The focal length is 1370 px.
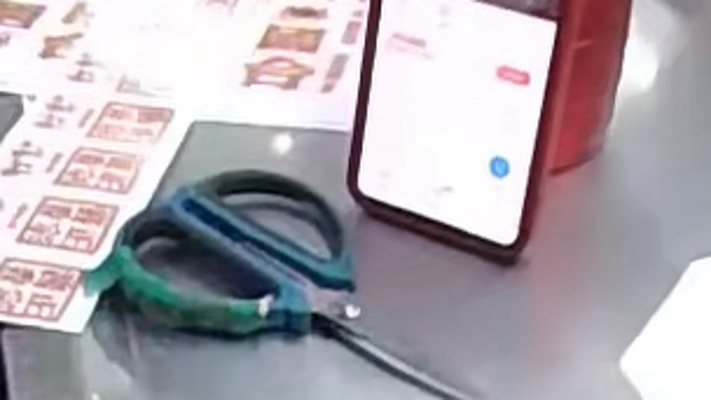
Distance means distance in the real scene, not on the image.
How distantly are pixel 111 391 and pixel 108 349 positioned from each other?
0.02 metres

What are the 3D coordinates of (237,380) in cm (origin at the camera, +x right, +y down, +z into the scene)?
(-4.1, 6.2, 47.5)

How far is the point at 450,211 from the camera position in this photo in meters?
0.54

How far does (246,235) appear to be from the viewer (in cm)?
52.6

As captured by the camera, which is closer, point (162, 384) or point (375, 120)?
point (162, 384)

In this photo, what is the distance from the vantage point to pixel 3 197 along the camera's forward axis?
0.55 meters

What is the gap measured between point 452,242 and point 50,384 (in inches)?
6.34

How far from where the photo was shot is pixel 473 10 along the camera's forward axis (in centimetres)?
50.2

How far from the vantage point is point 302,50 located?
26.12 inches

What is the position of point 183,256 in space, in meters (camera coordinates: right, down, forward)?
(-0.065, 0.021, 0.524)

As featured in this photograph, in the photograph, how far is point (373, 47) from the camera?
1.756 ft

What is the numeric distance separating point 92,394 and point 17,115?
0.18 meters

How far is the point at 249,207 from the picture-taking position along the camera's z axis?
54.7 cm

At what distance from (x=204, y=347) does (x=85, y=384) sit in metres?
0.04

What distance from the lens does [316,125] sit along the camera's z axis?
61.5cm

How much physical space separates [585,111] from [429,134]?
7.8 centimetres

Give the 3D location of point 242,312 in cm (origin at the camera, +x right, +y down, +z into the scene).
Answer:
(-4.0, 4.0, 49.1)

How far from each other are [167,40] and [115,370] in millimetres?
233

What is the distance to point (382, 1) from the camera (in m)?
0.52
